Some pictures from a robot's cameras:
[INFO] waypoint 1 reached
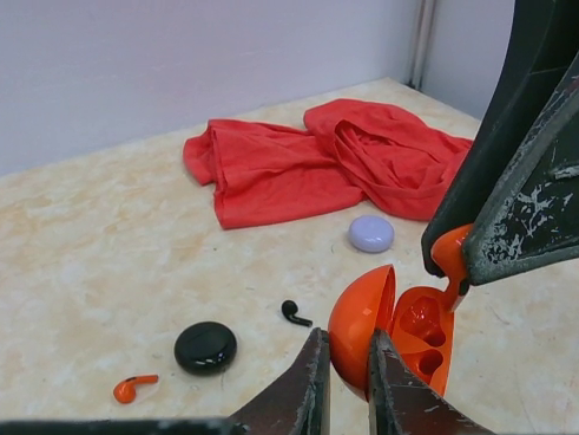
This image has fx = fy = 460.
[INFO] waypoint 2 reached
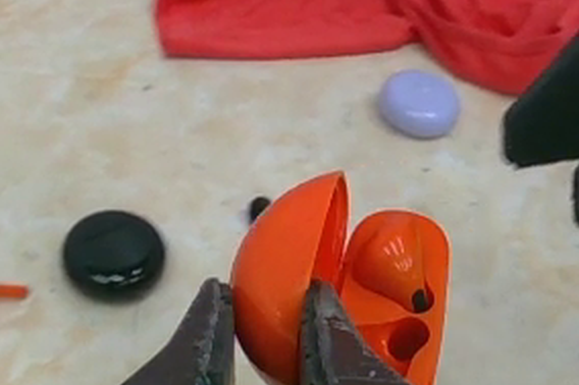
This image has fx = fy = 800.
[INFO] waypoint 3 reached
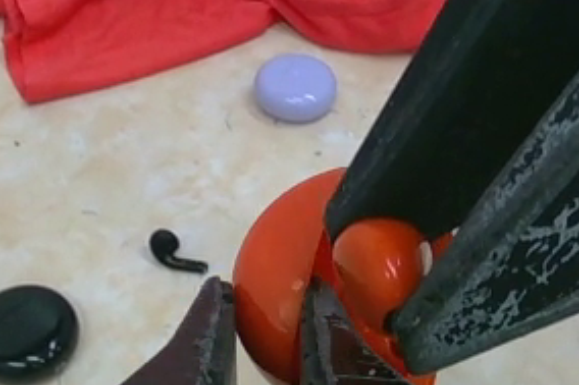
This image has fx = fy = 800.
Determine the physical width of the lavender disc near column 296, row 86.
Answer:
Something like 4.8 centimetres.
